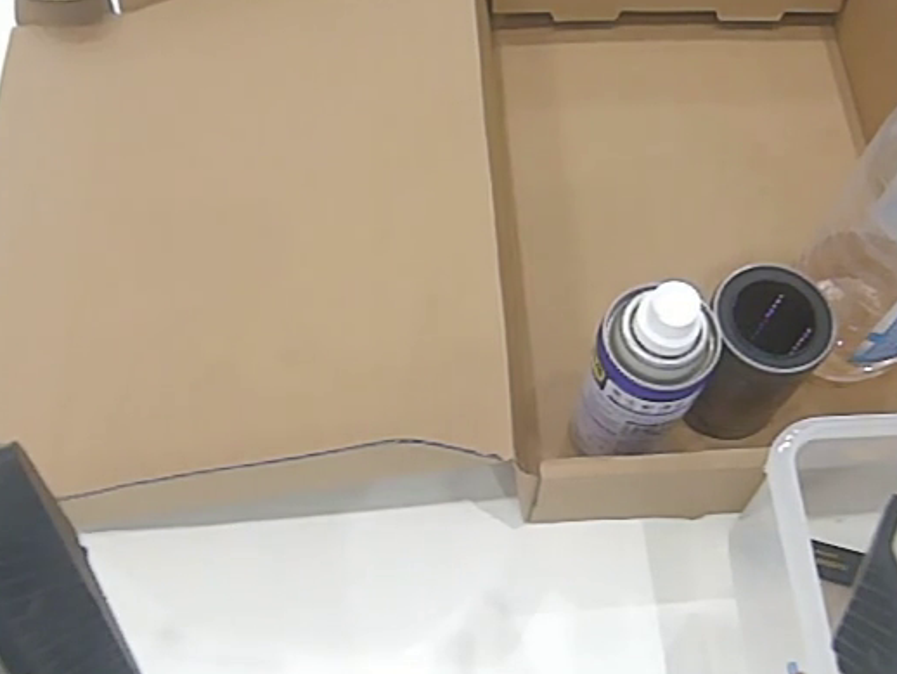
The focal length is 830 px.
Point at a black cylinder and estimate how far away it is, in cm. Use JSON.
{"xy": [776, 321], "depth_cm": 34.4}
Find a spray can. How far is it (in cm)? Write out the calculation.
Location: (660, 333)
Edges: (594, 356), (701, 386)
Apparent size = √((701 − 594)² + (386 − 356)²) = 111 px
Real size ≈ 4.0 cm
Depth = focal length × real size / apparent size = 830 × 4.0 / 111 = 29.9 cm
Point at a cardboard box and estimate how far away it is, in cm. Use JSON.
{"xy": [307, 226], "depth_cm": 37.5}
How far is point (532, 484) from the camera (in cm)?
32.4
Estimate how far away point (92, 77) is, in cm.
44.7
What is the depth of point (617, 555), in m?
0.369
